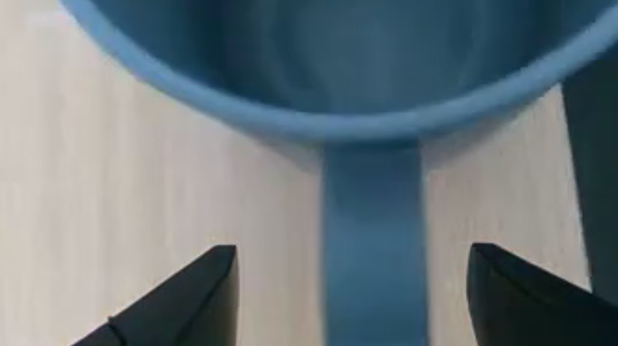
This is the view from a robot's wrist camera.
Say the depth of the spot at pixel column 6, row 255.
151 millimetres
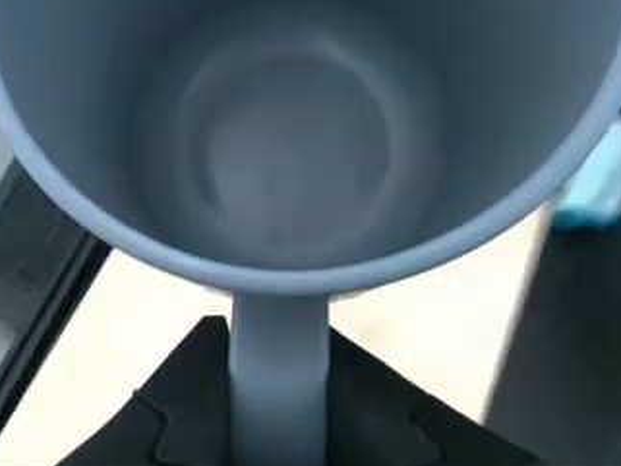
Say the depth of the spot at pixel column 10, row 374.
431 millimetres
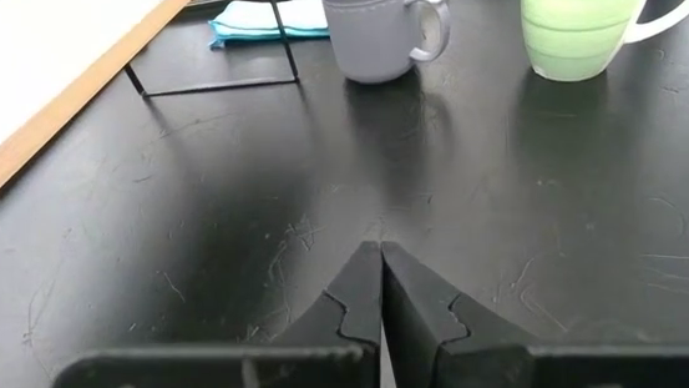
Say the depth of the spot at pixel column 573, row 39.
306 millimetres
